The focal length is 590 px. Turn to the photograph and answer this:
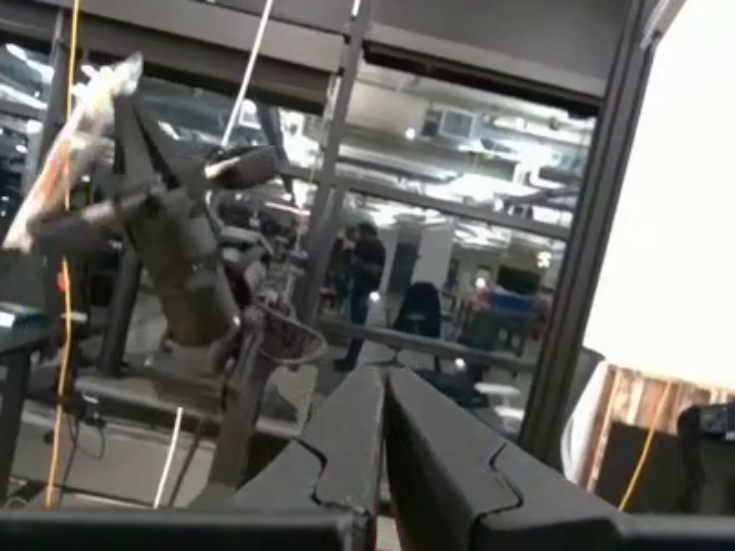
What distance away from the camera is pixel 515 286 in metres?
3.81

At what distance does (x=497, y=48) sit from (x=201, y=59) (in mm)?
1735

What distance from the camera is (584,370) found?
9.869 feet

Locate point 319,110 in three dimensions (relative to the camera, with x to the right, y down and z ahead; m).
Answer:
(-0.299, -0.993, 3.549)

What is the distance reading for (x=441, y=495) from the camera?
2.73 inches

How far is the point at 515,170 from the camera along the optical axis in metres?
3.76

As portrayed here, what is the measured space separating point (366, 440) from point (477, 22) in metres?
3.82

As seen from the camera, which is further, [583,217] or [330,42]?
[330,42]

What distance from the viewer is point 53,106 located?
327.8cm

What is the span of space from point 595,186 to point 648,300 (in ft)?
10.13

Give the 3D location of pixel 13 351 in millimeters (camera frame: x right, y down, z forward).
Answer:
(-1245, 268, 1965)

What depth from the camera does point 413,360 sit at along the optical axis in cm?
372.4

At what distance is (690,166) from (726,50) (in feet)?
2.07

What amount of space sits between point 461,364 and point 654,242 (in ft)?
4.32

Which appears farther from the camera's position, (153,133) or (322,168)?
(322,168)

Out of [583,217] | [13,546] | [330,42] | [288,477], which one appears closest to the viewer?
[13,546]

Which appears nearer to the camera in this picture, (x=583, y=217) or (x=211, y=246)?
(x=211, y=246)

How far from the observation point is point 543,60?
356.4cm

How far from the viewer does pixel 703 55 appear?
3.37 m

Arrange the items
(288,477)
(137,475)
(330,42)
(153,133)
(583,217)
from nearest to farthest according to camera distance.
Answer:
1. (288,477)
2. (153,133)
3. (583,217)
4. (137,475)
5. (330,42)

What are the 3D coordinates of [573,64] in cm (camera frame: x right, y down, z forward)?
(120.4, -124.1, 357.8)

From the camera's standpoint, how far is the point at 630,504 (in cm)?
327.2

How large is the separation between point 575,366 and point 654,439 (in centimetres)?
300.3
